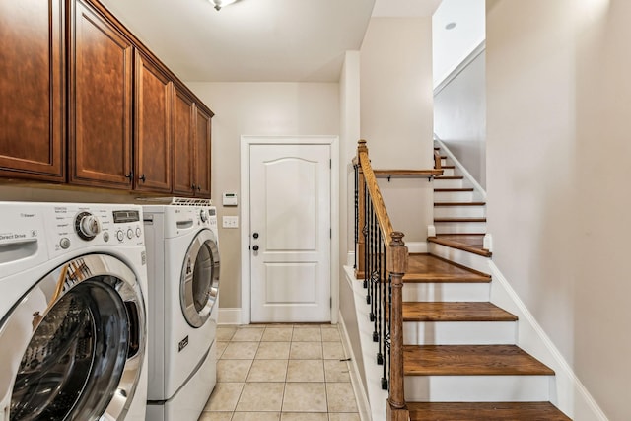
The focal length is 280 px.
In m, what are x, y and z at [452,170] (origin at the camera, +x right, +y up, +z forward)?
(2.07, 0.61, 4.23)

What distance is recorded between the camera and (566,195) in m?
1.43

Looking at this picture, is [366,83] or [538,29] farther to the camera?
[366,83]

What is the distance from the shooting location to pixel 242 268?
303cm

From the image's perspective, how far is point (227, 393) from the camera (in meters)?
1.96

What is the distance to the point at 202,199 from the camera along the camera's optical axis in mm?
2764

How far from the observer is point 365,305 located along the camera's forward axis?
186 centimetres

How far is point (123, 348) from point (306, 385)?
1375mm

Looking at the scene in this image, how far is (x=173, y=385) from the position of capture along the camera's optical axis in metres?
1.40

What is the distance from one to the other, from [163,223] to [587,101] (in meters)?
2.11

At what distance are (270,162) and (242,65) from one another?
96 cm

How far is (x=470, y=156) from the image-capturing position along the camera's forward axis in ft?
12.7

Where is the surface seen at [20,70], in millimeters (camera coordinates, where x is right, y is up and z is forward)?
(-1122, 532, 1062)

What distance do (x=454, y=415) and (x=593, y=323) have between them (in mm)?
767

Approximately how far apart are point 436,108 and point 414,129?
94.1 inches

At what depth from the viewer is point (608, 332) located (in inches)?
47.1

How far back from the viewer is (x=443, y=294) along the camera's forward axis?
196 centimetres

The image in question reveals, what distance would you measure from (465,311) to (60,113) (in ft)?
7.93

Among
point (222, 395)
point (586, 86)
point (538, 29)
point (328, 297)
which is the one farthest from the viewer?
point (328, 297)

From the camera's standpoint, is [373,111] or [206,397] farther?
[373,111]

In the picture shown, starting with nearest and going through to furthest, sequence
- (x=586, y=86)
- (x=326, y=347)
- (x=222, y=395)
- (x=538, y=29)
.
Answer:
1. (x=586, y=86)
2. (x=538, y=29)
3. (x=222, y=395)
4. (x=326, y=347)

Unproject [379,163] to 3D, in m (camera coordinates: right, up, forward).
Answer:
(0.70, 0.52, 3.06)

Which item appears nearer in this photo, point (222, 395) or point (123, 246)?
point (123, 246)
